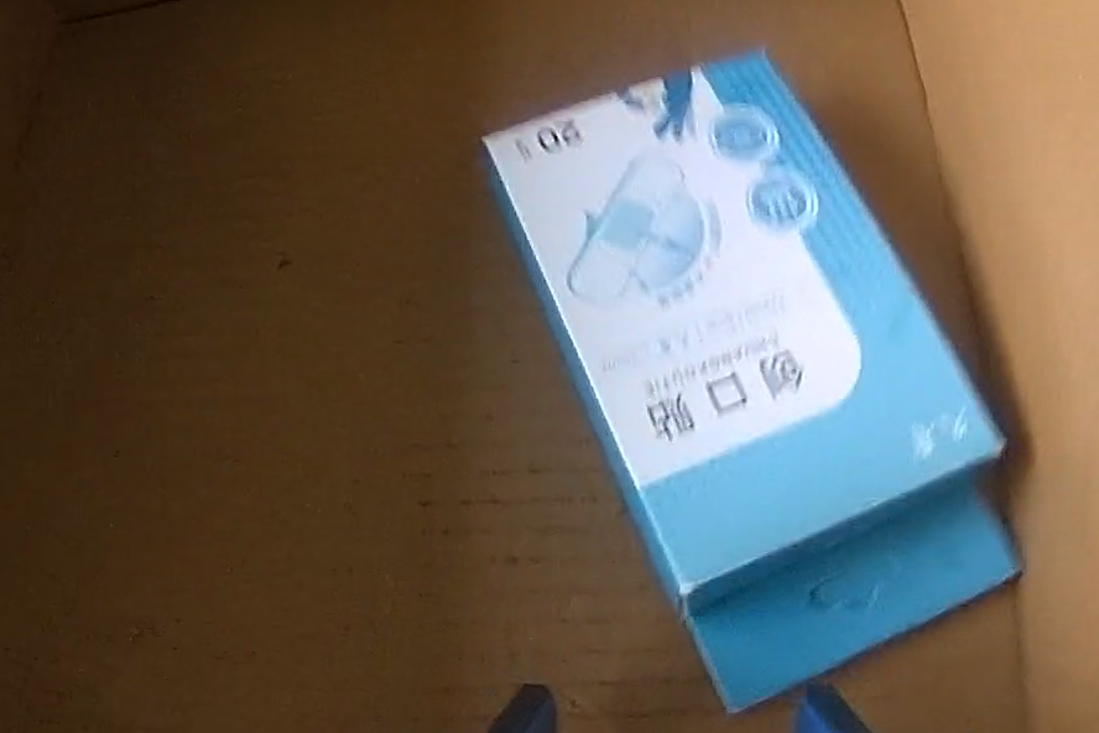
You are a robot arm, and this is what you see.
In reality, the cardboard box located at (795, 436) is 70 millimetres wide.
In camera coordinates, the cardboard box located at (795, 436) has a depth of 172 millimetres.
